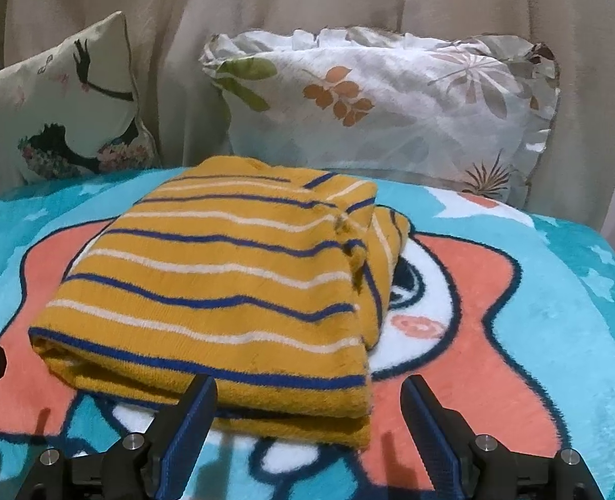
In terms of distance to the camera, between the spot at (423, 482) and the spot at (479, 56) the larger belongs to the spot at (479, 56).
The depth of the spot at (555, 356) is 0.175 m.
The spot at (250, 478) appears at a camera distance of 0.117 m.
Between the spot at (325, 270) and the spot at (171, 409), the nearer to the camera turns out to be the spot at (171, 409).
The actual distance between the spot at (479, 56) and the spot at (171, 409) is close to 0.464 m.
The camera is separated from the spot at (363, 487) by 0.115 m.
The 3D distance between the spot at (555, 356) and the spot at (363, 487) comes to 0.178 m.
